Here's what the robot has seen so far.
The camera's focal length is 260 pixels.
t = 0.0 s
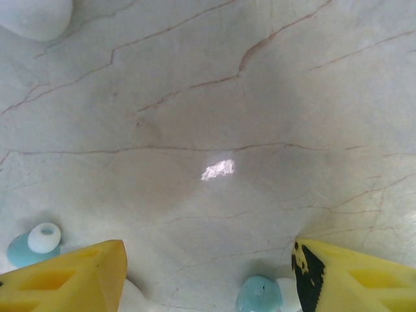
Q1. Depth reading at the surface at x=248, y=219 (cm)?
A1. 8.9 cm

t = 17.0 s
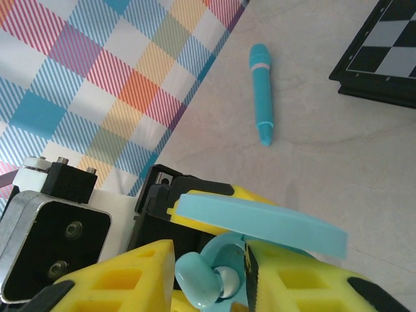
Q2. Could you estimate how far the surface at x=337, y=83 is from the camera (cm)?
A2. 41.7 cm

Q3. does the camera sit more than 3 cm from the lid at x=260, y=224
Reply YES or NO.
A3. YES

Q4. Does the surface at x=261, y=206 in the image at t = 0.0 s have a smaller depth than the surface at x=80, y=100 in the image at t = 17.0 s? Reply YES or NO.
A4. YES

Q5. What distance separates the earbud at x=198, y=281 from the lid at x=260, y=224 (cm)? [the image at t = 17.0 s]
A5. 4.0 cm

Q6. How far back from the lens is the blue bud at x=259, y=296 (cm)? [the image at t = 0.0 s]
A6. 9.5 cm

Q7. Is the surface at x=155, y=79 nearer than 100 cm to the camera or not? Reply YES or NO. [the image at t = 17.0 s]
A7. YES

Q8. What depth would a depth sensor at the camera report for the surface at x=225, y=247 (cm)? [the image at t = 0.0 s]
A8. 9.8 cm

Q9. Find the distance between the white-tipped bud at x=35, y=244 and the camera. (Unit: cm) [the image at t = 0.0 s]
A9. 10.5 cm

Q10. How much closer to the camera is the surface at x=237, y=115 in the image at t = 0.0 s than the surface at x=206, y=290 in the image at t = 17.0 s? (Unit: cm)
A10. 2.2 cm

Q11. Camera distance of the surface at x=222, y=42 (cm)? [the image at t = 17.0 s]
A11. 78.3 cm

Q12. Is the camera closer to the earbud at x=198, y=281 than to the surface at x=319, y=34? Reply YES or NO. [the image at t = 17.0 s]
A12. YES

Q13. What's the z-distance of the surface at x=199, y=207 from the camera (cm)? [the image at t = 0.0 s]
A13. 9.0 cm

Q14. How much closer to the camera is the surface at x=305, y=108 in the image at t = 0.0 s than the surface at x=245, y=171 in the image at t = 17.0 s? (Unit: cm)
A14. 41.3 cm

